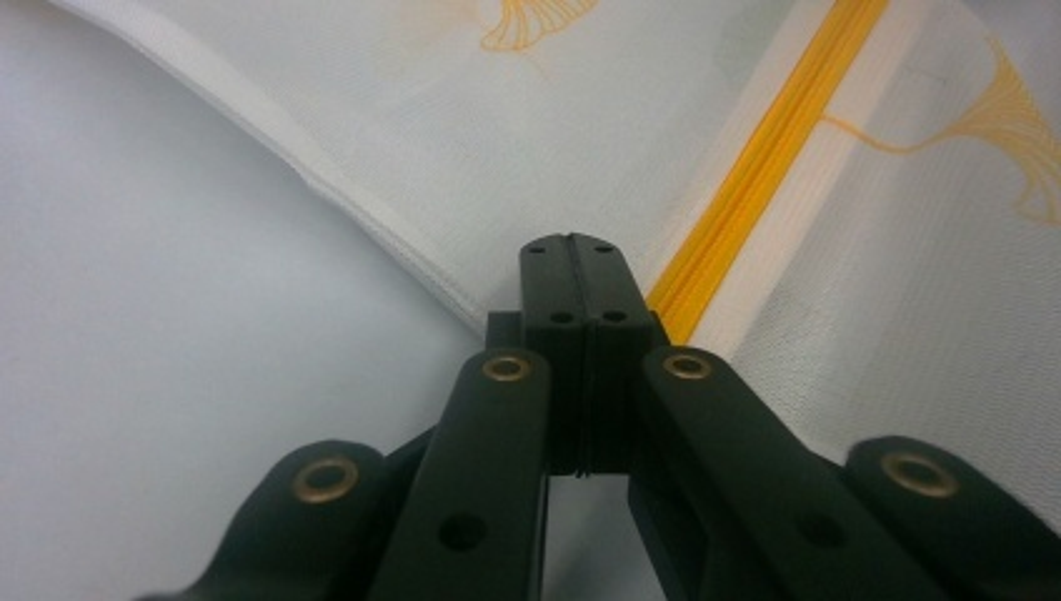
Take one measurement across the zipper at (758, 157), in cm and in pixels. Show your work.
Actual size ≈ 1.1 cm
Edges: (742, 148), (783, 172)
Size in the image = √((783 − 742)² + (172 − 148)²) = 48 px
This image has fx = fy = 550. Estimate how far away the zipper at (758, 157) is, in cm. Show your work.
Depth = focal length × actual size ÷ size in the image = 550 × 1.1 ÷ 48 = 12.6 cm
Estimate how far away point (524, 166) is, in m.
0.122
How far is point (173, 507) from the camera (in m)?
0.092
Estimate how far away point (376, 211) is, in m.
0.119
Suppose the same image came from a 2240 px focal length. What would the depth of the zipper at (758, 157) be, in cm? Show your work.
Depth = focal length × actual size ÷ size in the image = 2240 × 1.1 ÷ 48 = 51.3 cm
